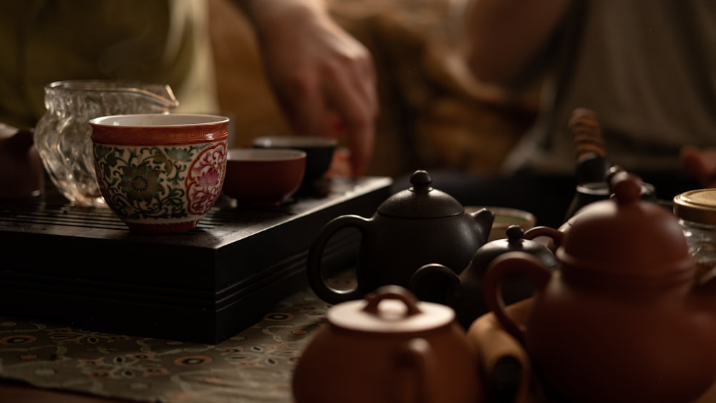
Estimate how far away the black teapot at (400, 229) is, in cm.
94.1
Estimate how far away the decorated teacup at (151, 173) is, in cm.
94.1
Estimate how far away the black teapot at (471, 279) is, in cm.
88.7
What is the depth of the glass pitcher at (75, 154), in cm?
104.3
